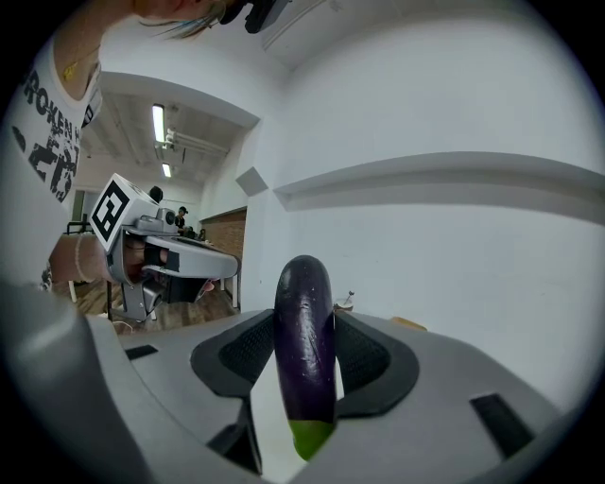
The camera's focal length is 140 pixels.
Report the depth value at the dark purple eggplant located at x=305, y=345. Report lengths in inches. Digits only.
3.3
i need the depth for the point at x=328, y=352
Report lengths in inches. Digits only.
3.4
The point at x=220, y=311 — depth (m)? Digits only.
1.867
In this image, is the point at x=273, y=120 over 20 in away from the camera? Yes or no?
Yes
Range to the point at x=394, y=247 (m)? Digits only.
0.620
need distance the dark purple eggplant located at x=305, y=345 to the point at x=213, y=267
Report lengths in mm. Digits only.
118
